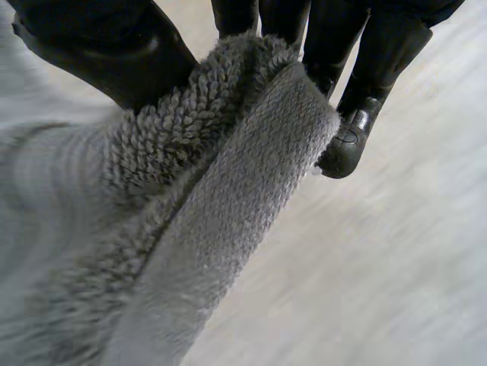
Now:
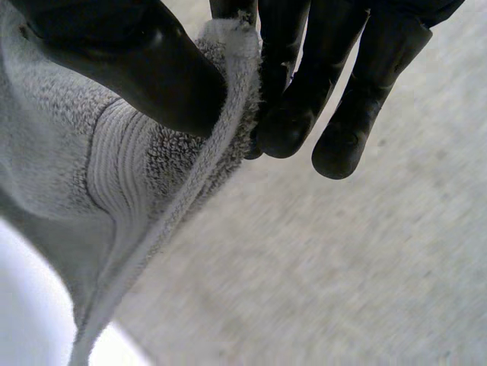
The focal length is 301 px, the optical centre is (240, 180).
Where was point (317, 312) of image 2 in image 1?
out of view
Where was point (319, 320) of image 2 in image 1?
out of view
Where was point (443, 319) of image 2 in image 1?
out of view
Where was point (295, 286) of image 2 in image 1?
out of view
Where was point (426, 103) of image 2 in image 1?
[437, 210]
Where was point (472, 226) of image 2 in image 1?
[473, 352]
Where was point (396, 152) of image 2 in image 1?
[402, 253]
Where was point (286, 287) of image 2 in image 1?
out of view
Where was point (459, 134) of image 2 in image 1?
[467, 249]
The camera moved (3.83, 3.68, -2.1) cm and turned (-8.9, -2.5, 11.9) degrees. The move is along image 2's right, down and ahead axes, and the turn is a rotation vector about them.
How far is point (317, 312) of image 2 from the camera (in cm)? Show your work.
Match in image 1: out of view, so can't triangulate
Depth: about 54.0 cm
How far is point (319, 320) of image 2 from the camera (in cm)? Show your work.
Match in image 1: out of view, so can't triangulate
Depth: about 53.8 cm
